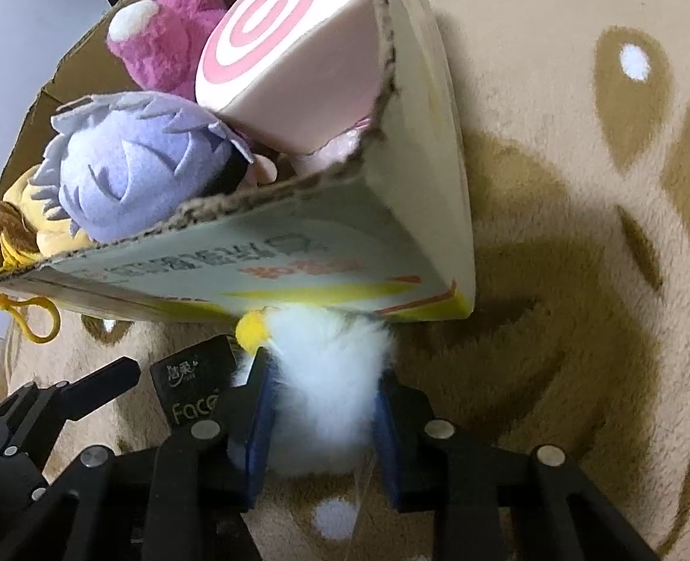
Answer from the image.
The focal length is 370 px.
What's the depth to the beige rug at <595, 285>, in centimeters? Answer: 11.4 centimeters
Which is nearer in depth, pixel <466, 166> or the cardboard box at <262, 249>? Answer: the cardboard box at <262, 249>
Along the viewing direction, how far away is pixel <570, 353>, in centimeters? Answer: 11.3 centimeters
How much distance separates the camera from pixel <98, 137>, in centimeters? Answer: 8.1 centimeters
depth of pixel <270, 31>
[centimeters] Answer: 9.5 centimeters
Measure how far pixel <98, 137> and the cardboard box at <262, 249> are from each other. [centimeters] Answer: 6.8 centimeters
